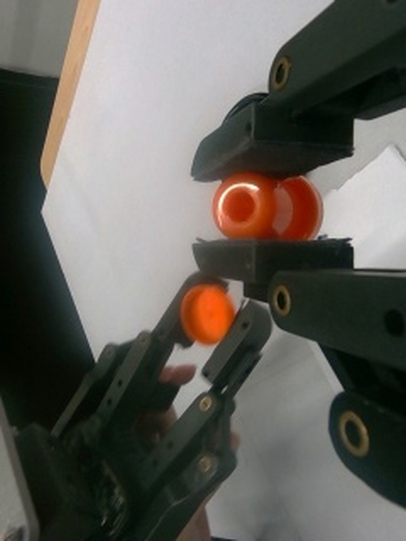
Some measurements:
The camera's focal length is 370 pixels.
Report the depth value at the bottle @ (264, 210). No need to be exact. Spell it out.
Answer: Ninety millimetres.
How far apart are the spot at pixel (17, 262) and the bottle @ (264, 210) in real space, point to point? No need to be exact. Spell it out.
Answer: Seven hundred twenty-one millimetres.
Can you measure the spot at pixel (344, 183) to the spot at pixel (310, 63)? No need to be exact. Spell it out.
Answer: One hundred forty-nine millimetres.
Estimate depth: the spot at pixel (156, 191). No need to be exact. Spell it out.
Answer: Three hundred thirty-five millimetres.
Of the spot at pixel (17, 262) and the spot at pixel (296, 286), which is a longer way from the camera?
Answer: The spot at pixel (17, 262).
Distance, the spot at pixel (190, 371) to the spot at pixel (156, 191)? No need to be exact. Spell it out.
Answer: One hundred eighty-one millimetres.
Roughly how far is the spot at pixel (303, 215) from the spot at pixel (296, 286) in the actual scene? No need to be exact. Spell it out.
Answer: Thirty-four millimetres.
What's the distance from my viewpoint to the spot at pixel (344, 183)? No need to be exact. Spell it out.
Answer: One hundred ninety-six millimetres.
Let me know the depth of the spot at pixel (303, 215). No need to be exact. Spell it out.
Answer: Ninety-four millimetres.
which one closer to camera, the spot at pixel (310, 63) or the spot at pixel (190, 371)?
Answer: The spot at pixel (310, 63).
